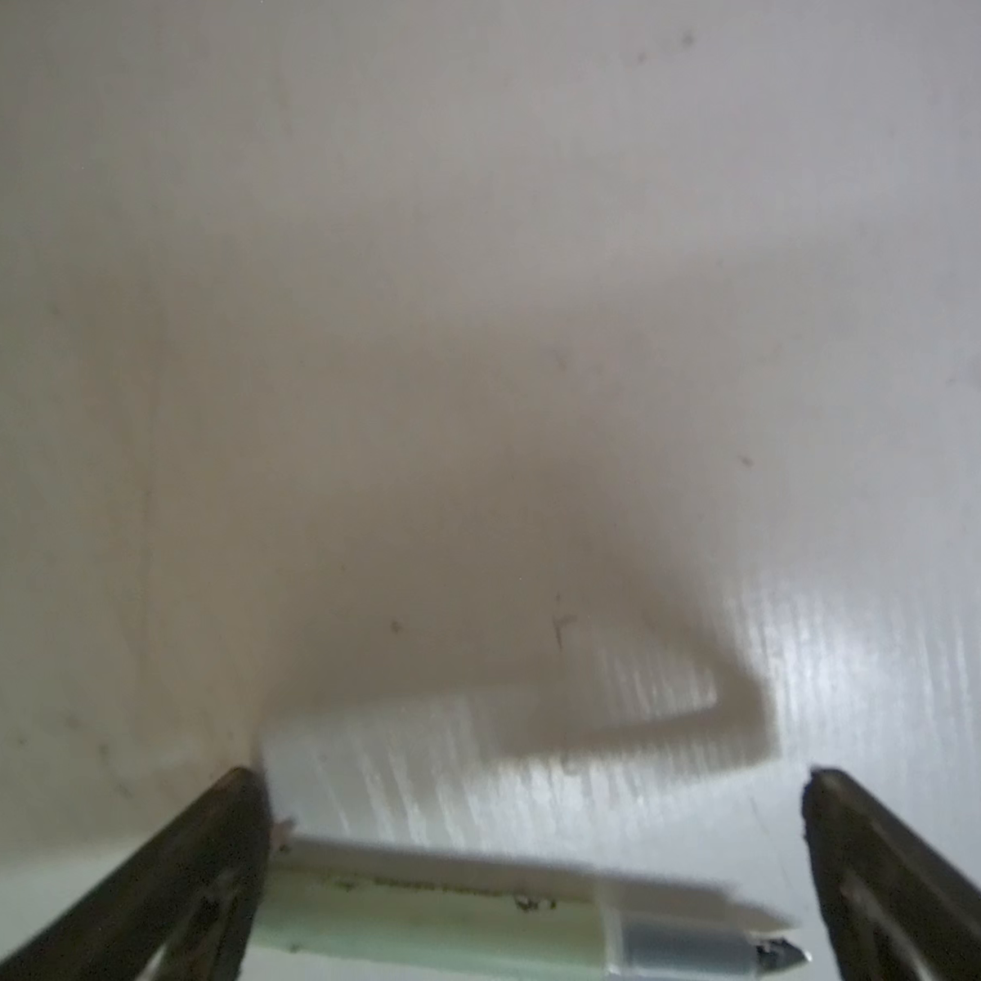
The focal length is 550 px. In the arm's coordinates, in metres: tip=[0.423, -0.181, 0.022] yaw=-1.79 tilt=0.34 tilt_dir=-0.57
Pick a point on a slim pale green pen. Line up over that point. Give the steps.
Slim pale green pen: pixel (499, 934)
Where the gripper would land: (535, 774)
Offset right in the image ≈ -0.007 m
Offset up in the image ≈ -0.030 m
Image right, in the arm's axes = (cos(yaw), sin(yaw)) = (cos(-1.79), sin(-1.79)) = (-0.217, -0.976)
Image up, in the arm's axes = (-sin(yaw), cos(yaw)) = (0.976, -0.217)
Move = offset right · image right + offset up · image up = -0.007 · (-0.217, -0.976) + (-0.030) · (0.976, -0.217) = (-0.028, 0.013) m
New position = tip + move = (0.423, -0.181) + (-0.028, 0.013) = (0.395, -0.168) m
Length of the move = √((-0.028)² + 0.013²) = 0.031 m
Lined up already (within 0.02 m)? 0.031 ≥ 0.02, so no
